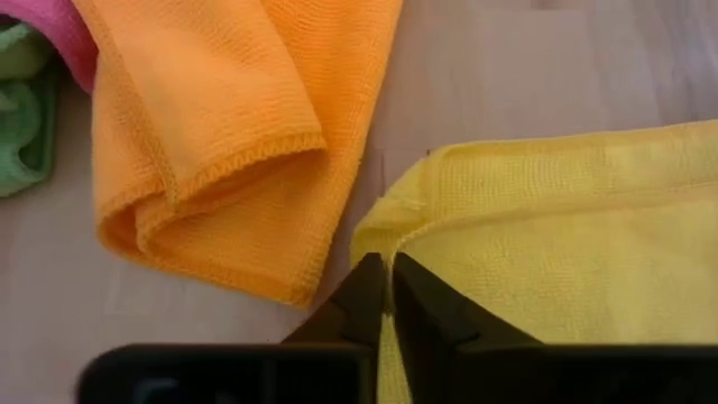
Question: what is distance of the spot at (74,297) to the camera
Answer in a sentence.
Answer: The distance between the lens and the spot at (74,297) is 11.8 centimeters.

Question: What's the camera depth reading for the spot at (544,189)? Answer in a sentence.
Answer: From the lens, the spot at (544,189) is about 12.6 centimeters away.

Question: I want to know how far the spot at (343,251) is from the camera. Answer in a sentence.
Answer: The spot at (343,251) sits 12.3 centimeters from the camera.

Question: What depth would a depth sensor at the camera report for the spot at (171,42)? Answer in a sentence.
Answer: The spot at (171,42) sits 10.5 centimeters from the camera.

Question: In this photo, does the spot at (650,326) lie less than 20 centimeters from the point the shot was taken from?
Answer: Yes

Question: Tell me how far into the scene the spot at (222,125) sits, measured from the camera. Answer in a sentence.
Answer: The spot at (222,125) is at a depth of 10.0 centimeters.

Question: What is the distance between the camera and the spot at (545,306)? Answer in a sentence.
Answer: The depth of the spot at (545,306) is 11.5 centimeters.

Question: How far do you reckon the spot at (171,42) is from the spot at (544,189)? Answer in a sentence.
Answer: The spot at (544,189) lies at a distance from the spot at (171,42) of about 12.8 centimeters.

